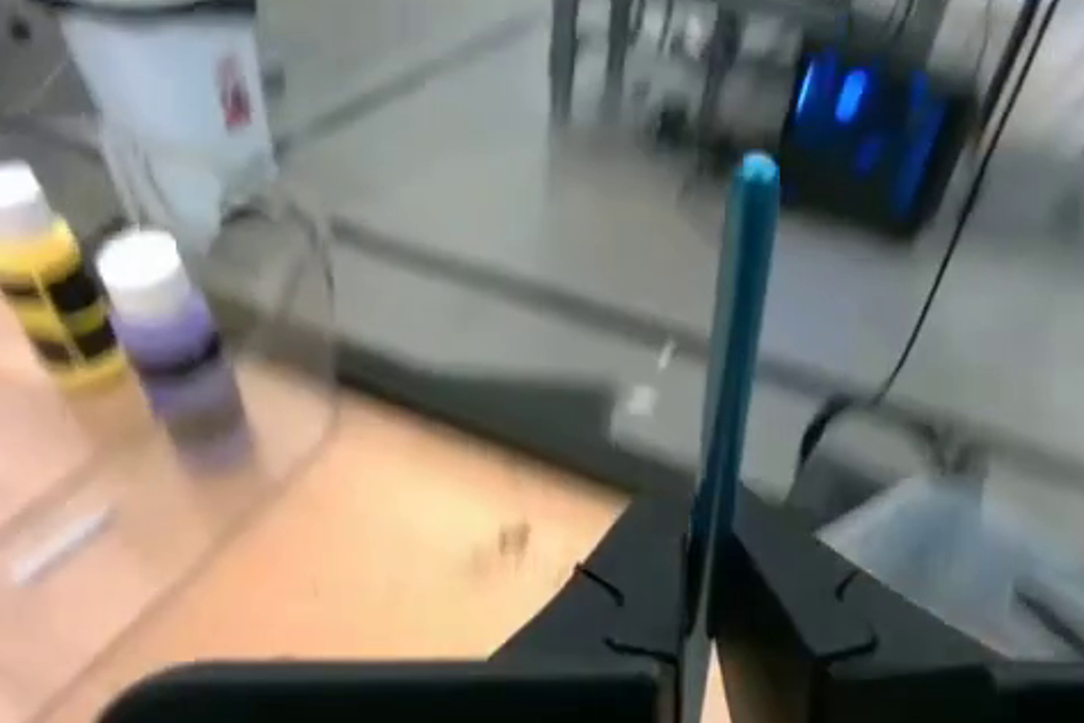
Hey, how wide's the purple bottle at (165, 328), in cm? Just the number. 3.3
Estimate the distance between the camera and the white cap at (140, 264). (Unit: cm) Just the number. 27.0
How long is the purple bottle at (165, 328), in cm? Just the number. 10.7
